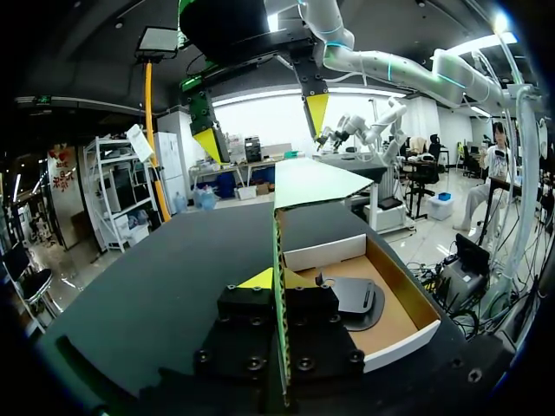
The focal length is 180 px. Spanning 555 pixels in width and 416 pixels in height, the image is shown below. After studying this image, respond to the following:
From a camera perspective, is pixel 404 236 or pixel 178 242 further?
pixel 404 236

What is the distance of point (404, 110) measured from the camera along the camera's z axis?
41.20 inches

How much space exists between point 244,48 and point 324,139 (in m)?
2.08

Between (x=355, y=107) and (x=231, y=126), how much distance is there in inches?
141.91

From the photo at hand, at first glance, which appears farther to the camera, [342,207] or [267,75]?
[267,75]

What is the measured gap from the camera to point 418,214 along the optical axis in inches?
71.00

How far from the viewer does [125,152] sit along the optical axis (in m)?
2.38

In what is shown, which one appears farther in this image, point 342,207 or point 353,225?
point 342,207

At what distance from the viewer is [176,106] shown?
385.6 cm

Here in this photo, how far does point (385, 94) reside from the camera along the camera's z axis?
426.4cm

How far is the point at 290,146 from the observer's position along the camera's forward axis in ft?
15.11

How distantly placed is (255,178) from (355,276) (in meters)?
4.37

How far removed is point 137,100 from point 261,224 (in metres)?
4.51

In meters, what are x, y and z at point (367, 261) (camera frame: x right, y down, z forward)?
(0.137, 0.090, 0.252)

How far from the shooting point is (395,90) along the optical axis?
12.878 ft

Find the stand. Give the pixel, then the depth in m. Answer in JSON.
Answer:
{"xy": [351, 299], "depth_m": 0.165}

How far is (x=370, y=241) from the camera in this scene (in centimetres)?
25.4

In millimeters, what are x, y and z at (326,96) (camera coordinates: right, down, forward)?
(37, -84, 123)
